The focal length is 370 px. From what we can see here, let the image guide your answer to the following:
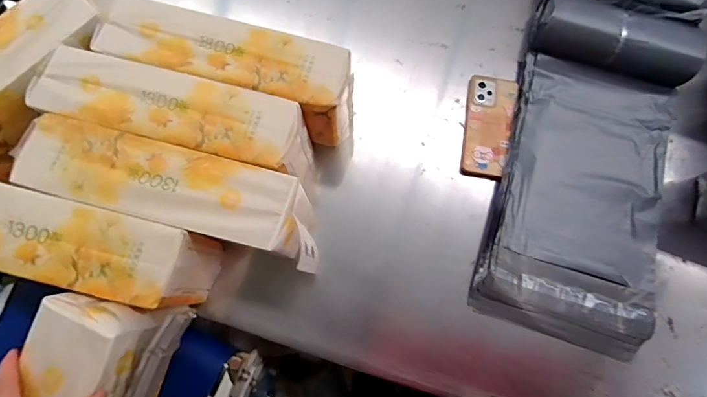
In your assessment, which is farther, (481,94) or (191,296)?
(481,94)

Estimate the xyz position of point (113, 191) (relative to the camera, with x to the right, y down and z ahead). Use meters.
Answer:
(-0.263, -0.008, 0.421)

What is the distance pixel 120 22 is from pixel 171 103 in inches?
5.33

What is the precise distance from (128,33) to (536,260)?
2.028ft

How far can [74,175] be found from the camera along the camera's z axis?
0.423m

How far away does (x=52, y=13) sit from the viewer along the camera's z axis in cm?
47.6

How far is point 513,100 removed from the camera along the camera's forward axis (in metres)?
0.581

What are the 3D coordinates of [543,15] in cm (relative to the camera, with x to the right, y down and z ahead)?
(30.0, -28.8, 57.1)

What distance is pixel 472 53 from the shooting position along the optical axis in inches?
24.02

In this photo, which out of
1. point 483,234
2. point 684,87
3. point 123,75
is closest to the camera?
point 123,75

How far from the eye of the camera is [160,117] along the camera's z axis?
441mm

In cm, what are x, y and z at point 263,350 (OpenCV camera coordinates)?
(-13.5, 22.8, 57.3)

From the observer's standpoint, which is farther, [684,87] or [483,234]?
[684,87]

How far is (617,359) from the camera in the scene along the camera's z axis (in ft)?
1.637

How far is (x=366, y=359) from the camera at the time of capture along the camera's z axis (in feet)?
1.644

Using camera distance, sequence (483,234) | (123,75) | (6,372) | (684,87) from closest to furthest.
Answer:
(6,372)
(123,75)
(483,234)
(684,87)

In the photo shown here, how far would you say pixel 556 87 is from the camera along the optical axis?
583 millimetres

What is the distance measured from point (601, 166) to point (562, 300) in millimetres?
219

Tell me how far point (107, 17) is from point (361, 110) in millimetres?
350

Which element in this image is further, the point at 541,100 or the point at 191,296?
the point at 541,100

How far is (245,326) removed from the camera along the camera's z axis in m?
0.505

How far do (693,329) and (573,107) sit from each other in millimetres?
360

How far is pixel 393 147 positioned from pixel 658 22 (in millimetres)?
466
